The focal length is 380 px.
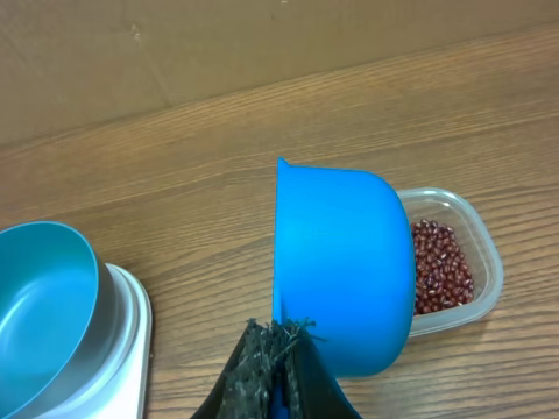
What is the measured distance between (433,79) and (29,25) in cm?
50.5

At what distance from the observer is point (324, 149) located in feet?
1.51

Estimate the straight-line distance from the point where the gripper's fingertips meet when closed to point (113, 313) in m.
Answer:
0.28

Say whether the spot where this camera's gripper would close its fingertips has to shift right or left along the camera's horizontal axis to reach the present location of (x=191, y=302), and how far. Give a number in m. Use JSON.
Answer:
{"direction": "left", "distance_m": 0.090}

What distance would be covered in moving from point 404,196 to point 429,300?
0.09 metres

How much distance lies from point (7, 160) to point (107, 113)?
16.5 cm

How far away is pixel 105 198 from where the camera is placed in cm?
48.4

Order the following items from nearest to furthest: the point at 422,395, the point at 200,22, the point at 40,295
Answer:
1. the point at 422,395
2. the point at 40,295
3. the point at 200,22

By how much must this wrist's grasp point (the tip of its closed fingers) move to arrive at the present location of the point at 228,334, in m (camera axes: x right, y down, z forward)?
(-0.049, 0.084, 0.264)

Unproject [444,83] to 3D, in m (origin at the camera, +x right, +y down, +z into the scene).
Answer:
(0.215, -0.165, 0.485)

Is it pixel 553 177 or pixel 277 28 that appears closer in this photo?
pixel 553 177

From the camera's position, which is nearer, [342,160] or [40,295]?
[40,295]

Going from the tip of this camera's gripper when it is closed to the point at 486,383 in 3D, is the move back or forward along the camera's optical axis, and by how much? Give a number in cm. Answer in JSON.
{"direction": "forward", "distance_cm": 20.2}

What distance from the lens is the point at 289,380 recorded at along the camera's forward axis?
66 millimetres

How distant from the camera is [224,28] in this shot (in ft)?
1.56

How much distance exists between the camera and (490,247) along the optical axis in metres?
0.28

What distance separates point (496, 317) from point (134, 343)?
323 mm

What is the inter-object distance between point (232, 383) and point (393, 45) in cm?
54.6

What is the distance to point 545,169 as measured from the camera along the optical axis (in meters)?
0.39

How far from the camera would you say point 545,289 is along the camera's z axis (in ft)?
1.07

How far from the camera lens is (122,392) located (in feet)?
1.07

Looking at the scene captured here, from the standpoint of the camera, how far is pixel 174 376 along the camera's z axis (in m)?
0.35

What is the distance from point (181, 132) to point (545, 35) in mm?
514

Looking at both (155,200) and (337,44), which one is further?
(337,44)

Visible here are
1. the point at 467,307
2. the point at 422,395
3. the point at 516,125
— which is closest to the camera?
the point at 467,307

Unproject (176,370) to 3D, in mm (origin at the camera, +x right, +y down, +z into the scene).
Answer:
(-95, 149, 350)

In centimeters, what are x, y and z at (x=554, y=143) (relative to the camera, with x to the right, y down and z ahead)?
(30.3, -7.2, 40.5)
